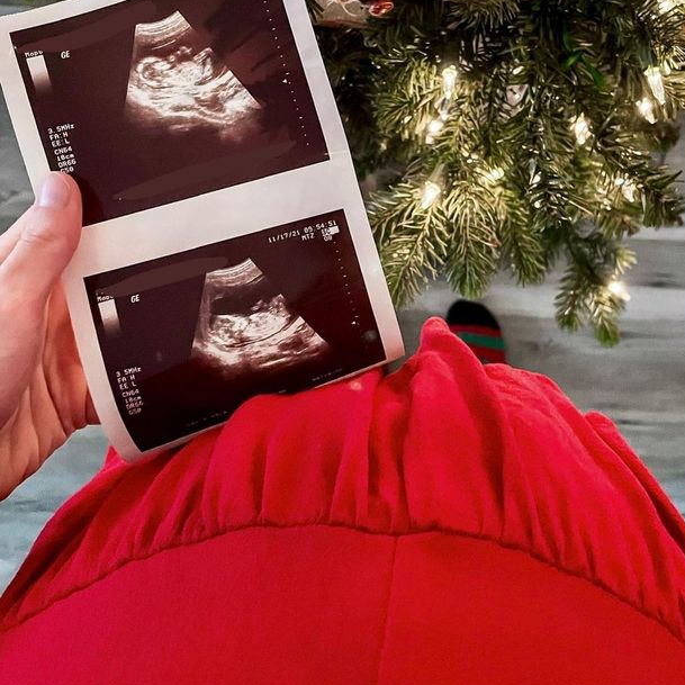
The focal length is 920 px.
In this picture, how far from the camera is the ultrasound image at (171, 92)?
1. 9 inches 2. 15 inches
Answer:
2.
